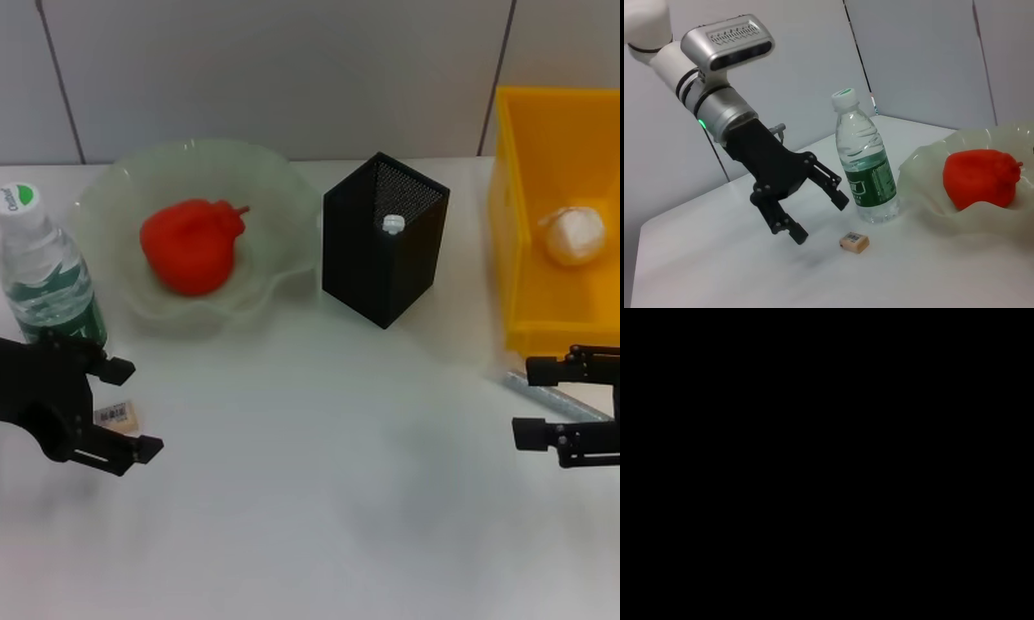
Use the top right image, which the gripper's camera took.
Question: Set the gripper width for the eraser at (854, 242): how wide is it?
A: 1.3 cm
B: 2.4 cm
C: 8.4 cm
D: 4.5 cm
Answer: B

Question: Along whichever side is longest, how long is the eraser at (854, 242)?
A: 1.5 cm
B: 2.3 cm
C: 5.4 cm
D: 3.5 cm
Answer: D

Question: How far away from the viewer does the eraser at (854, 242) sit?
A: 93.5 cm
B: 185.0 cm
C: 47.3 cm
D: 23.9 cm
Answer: C

